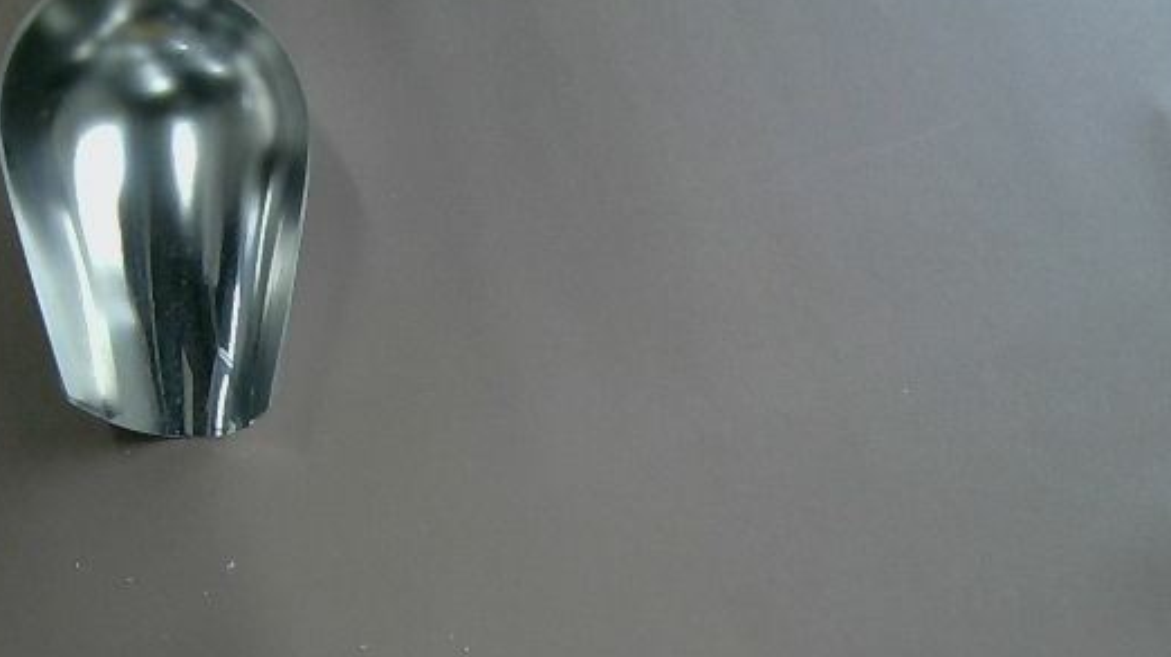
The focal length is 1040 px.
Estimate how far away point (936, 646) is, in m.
0.380
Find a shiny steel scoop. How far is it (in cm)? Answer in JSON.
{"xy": [151, 128], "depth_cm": 33.5}
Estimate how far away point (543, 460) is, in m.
0.371
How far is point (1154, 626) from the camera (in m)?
0.384
